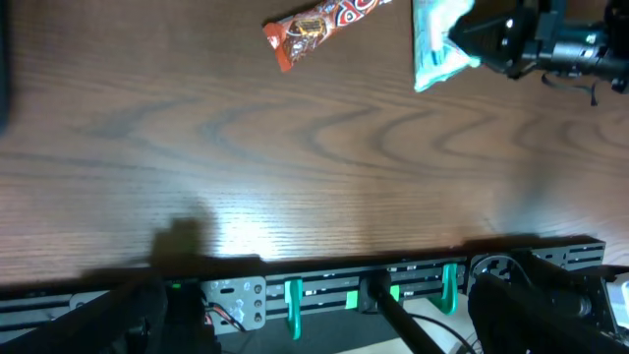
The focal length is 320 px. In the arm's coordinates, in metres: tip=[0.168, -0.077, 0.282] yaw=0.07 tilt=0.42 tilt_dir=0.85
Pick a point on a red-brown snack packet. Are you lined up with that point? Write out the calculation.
Red-brown snack packet: pixel (298, 33)
Where the gripper would land: (238, 166)
Error right in the image ≈ 0.065 m
Error up in the image ≈ 0.147 m
Image right, in the arm's axes = (cos(yaw), sin(yaw)) = (cos(0.07), sin(0.07)) = (0.998, 0.070)
Image up, in the arm's axes = (-sin(yaw), cos(yaw)) = (-0.070, 0.998)
Move = error right * image right + error up * image up = 0.065 * (0.998, 0.070) + 0.147 * (-0.070, 0.998) = (0.055, 0.151) m
Target = tip + move = (0.168, -0.077) + (0.055, 0.151) = (0.223, 0.074) m
Length of the move = sqrt(0.055^2 + 0.151^2) = 0.161 m
Lined up (within 0.02 m)? 0.161 >= 0.02, so no
